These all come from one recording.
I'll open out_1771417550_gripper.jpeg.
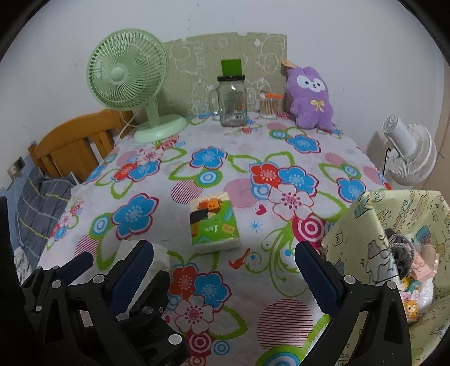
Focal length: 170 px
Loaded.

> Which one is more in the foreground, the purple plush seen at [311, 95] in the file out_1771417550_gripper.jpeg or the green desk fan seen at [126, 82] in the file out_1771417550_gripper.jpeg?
The green desk fan.
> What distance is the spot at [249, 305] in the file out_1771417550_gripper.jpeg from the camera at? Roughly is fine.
15 centimeters.
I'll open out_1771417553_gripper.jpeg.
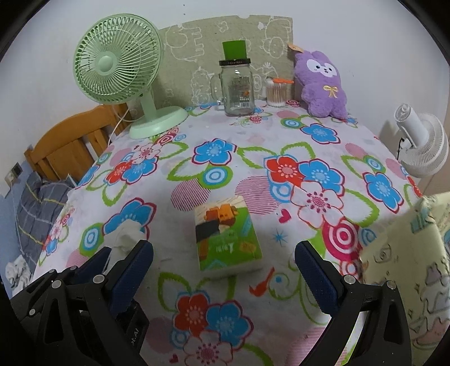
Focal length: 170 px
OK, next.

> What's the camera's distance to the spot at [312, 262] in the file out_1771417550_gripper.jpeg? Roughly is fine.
8 centimeters.
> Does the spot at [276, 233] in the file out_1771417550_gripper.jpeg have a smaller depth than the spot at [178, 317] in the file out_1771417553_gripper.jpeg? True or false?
False.
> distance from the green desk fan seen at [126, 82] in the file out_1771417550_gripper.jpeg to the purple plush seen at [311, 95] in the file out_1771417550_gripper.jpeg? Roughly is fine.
46 centimeters.
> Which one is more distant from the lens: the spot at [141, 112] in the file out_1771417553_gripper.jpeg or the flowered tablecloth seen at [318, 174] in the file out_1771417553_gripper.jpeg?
The spot at [141, 112] in the file out_1771417553_gripper.jpeg.
